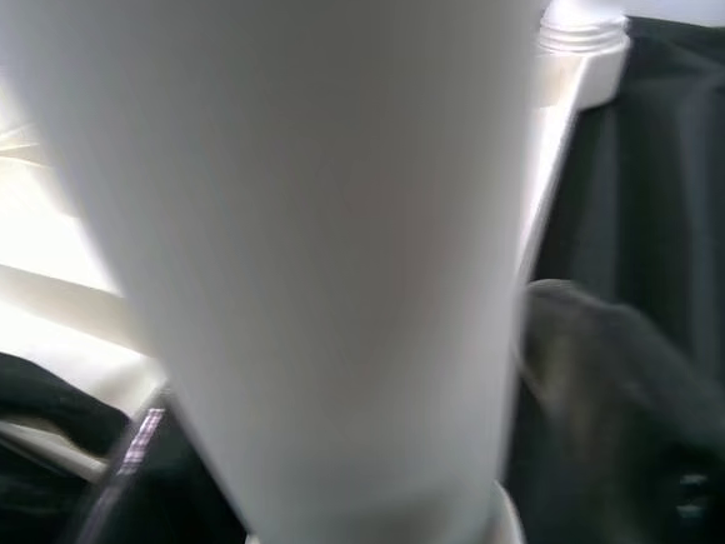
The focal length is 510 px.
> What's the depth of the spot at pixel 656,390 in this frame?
~6.2 cm.
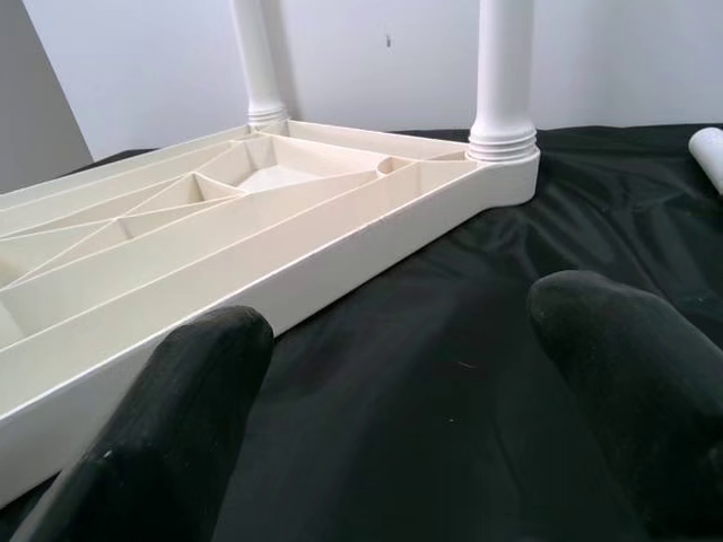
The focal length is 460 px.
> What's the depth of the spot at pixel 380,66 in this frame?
~54.0 cm.
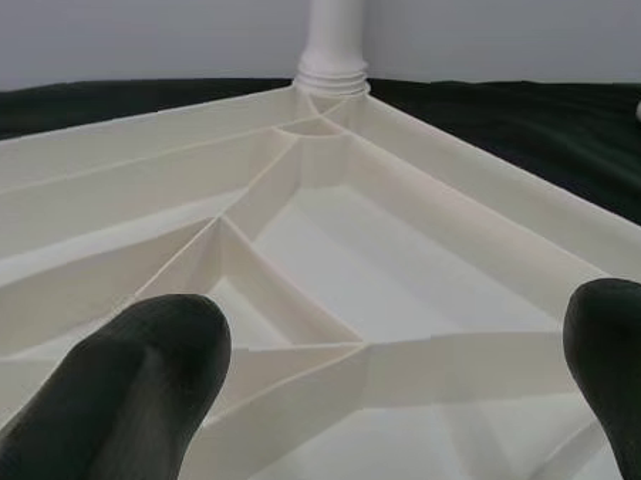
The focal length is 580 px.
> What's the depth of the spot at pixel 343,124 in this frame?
~39.1 cm.
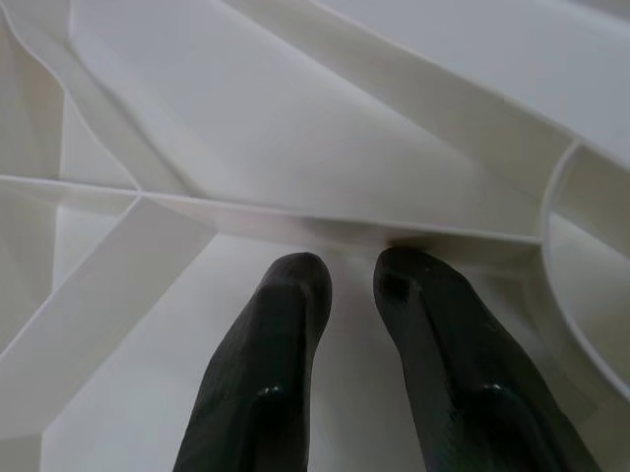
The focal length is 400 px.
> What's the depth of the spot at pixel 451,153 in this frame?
~11.6 cm.
